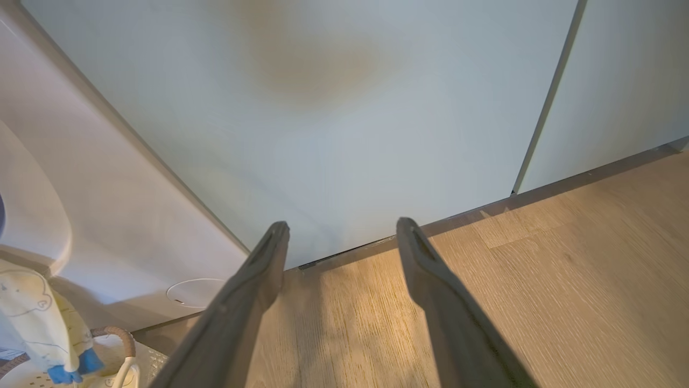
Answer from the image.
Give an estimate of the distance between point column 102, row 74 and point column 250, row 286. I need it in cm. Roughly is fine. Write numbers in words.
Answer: twenty-one centimetres
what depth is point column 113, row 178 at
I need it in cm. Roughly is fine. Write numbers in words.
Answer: twenty-four centimetres
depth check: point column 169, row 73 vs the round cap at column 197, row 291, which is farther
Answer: the round cap at column 197, row 291
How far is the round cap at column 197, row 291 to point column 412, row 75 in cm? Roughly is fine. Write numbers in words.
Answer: forty-three centimetres
